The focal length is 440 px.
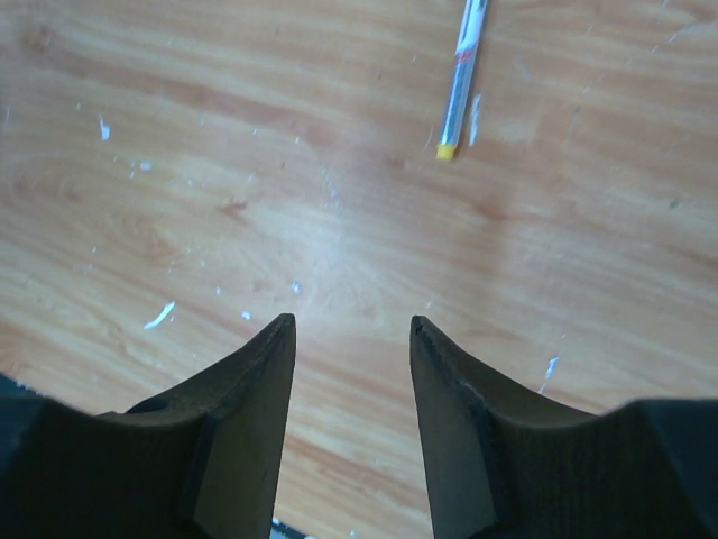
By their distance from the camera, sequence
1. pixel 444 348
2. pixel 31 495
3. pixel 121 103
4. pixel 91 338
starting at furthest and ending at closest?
pixel 91 338
pixel 121 103
pixel 444 348
pixel 31 495

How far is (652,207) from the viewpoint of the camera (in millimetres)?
217

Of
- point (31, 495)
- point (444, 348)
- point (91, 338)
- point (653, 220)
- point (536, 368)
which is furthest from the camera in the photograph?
point (91, 338)

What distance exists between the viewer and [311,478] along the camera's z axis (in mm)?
297

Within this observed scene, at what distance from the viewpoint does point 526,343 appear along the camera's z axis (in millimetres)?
244

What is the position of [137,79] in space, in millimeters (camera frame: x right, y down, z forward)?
(-148, -127, 293)

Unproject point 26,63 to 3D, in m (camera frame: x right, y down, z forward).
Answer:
(-0.242, -0.149, 0.318)

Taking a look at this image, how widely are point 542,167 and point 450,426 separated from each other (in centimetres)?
18.3

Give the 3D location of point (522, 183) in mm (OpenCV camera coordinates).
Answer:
(89, -45, 233)

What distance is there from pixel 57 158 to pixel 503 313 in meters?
0.332

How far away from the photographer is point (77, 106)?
0.310m

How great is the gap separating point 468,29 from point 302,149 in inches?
4.43

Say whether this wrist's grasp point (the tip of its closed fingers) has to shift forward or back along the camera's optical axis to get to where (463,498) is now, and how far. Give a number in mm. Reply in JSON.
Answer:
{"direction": "back", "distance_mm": 72}

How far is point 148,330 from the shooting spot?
0.319 meters

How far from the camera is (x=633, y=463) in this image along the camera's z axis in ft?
0.120

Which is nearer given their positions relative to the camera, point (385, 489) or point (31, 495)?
point (31, 495)

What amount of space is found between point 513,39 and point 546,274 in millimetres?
124

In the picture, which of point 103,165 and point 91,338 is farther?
point 91,338

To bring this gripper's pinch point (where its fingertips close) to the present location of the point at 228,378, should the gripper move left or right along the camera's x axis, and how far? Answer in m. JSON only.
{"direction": "left", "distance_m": 0.020}

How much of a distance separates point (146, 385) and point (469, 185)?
273mm

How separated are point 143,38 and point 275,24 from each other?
0.319ft

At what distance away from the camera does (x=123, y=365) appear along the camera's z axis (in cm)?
33.1

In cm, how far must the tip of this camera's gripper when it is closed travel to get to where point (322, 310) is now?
12.9

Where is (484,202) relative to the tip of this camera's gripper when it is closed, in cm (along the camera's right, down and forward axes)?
(7.7, -5.5, 9.1)

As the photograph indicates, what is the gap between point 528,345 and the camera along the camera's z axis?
24.4 cm

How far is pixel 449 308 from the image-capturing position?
25.4cm

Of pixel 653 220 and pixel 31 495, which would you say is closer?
pixel 31 495
